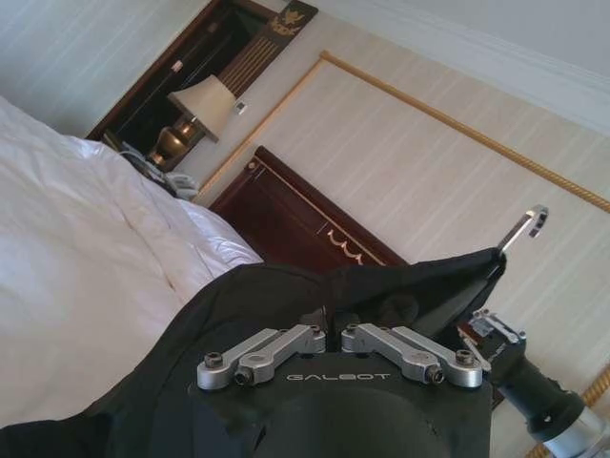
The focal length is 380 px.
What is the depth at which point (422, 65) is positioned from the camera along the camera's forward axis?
232.6 cm

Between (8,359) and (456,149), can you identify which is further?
(456,149)

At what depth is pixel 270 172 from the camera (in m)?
2.411

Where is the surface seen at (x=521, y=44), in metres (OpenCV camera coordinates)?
(1.185, -1.048, 2.057)

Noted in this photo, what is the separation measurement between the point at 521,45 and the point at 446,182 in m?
0.886

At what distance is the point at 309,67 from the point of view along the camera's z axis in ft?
8.800

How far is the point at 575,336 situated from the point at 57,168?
6.721 ft

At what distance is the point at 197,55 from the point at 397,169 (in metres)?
2.474

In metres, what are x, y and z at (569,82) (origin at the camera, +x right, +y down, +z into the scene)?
(1.367, -0.790, 1.942)

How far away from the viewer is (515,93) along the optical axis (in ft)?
6.692

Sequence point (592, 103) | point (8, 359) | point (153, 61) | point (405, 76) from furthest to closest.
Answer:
point (153, 61)
point (405, 76)
point (592, 103)
point (8, 359)

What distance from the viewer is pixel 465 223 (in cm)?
190.8

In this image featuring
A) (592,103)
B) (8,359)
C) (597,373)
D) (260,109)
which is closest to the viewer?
(8,359)

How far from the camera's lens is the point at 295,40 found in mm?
2831

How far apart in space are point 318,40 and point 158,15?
5.121 feet

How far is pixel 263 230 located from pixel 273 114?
88.7 centimetres

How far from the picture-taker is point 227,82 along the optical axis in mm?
2933

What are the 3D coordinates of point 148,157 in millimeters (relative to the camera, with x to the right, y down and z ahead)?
(-1089, -521, 2558)

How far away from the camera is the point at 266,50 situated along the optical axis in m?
2.891

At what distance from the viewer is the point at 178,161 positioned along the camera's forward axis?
2.838 metres

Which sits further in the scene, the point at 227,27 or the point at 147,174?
the point at 227,27

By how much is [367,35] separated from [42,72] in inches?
100.97

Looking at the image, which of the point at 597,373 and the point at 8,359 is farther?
the point at 597,373
